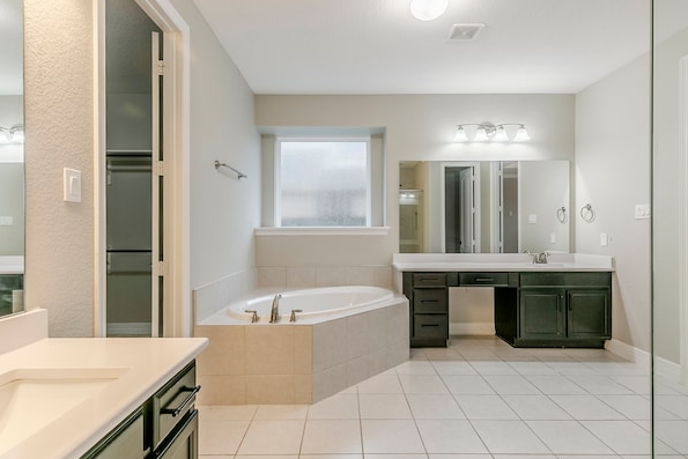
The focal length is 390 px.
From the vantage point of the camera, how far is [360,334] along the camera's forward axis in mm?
2844

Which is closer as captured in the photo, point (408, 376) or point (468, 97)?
point (408, 376)

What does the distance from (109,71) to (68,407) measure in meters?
3.00

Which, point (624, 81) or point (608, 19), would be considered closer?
point (608, 19)

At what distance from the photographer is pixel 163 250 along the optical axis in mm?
2198

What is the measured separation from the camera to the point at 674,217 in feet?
7.36

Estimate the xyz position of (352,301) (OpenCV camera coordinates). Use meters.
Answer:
(0.08, 0.70, 3.75)

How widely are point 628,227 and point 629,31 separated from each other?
155 cm

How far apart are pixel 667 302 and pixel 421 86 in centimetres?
269

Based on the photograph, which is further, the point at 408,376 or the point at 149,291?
the point at 149,291

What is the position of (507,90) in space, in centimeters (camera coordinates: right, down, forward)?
(167, -143, 401)

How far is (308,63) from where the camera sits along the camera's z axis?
3.31 m

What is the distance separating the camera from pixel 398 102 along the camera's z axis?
4.12 metres

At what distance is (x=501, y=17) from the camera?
8.52 ft

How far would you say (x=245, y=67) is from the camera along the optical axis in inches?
134

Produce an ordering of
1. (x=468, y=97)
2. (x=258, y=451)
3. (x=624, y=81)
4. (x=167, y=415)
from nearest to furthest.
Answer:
(x=167, y=415), (x=258, y=451), (x=624, y=81), (x=468, y=97)

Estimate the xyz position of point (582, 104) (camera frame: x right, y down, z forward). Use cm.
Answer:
(244, -128, 401)

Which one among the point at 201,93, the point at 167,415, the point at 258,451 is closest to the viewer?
the point at 167,415

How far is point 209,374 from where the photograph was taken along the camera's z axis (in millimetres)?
2445

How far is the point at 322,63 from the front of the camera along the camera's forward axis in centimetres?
331

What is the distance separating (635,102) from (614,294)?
168 cm

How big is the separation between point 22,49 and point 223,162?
5.86ft

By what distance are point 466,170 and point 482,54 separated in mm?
1272
